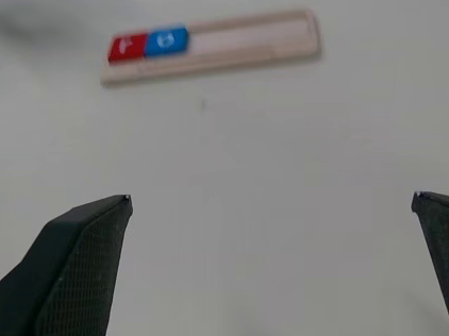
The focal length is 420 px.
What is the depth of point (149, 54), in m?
0.318
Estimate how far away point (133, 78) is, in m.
0.309
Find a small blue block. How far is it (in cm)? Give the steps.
Location: (170, 40)
Endpoints: (146, 45), (187, 38)
Size in the image = sqrt((187 - 146)^2 + (45 - 38)^2) = 42 px
Physical size: about 3.3 cm
Depth = focal length * physical size / size in the image = 420 * 3.3 / 42 = 33.0 cm
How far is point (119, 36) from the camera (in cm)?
33.6
